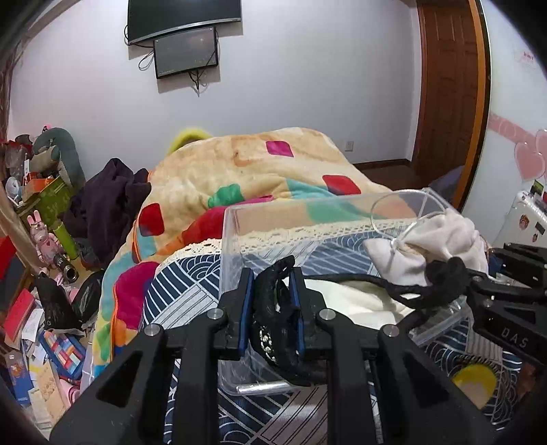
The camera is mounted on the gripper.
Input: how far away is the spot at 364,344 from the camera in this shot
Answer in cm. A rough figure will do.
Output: 6
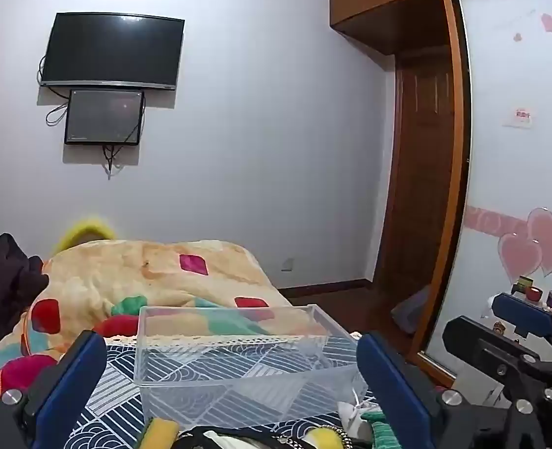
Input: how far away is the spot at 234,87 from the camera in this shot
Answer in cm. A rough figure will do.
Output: 164
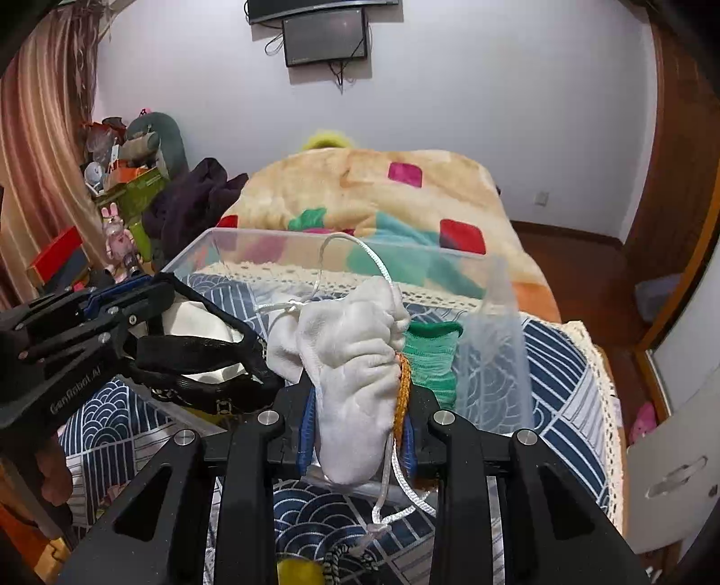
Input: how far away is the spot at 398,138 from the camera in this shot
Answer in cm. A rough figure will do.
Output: 126
